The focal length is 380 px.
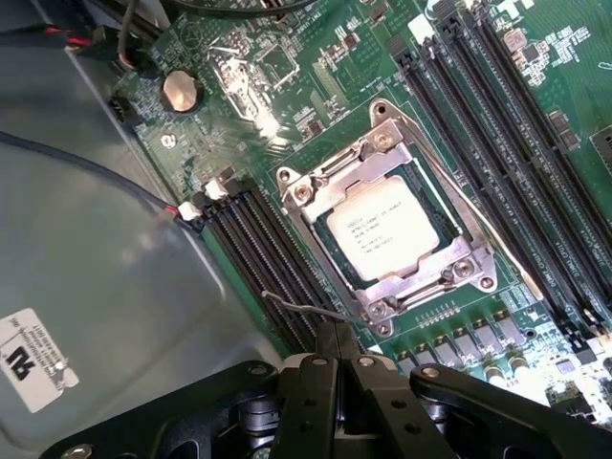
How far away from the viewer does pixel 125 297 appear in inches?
6.21

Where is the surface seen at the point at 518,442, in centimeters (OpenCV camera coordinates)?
(4.6, 4.5, 8.0)

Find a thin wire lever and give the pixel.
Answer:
(291, 305)

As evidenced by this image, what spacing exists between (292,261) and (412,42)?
116 millimetres

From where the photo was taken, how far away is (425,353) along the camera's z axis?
0.190 m

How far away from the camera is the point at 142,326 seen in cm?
15.7

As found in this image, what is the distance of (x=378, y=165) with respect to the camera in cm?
17.1

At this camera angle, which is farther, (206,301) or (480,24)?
(206,301)

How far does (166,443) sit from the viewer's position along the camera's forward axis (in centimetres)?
7.7

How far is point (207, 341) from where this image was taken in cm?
18.4

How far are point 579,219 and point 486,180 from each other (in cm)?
4.1

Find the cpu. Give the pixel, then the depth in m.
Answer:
(382, 229), 0.178 m

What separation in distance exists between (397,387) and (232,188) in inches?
4.81

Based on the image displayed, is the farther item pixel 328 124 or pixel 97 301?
pixel 328 124

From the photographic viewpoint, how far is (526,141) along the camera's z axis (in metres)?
0.156

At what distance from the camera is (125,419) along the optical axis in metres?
0.081

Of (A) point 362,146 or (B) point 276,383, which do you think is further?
(A) point 362,146

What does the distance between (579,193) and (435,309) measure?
80mm

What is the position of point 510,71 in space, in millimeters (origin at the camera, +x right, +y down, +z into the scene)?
(83, -66, 151)
